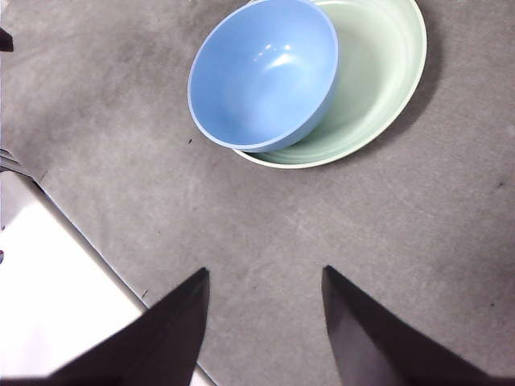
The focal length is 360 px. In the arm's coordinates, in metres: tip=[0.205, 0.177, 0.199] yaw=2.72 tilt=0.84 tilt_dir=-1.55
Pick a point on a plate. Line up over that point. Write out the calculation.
Plate: pixel (378, 80)
Spot straight below the gripper: (362, 308)
Offset right in the image: about 0.032 m
Offset up in the image: about 0.182 m
Image right, in the arm's axes = (cos(yaw), sin(yaw)) = (cos(2.72), sin(2.72)) = (-0.912, 0.409)
Image up, in the arm's axes = (-sin(yaw), cos(yaw)) = (-0.409, -0.912)
Move = offset right * image right + offset up * image up = 0.032 * (-0.912, 0.409) + 0.182 * (-0.409, -0.912) = (-0.104, -0.153) m
New position = tip + move = (0.205, 0.177) + (-0.104, -0.153) = (0.101, 0.024) m
Distance to move = sqrt((-0.104)^2 + (-0.153)^2) = 0.185 m
Lined up before the move (within 0.02 m)? 0.185 >= 0.02, so no
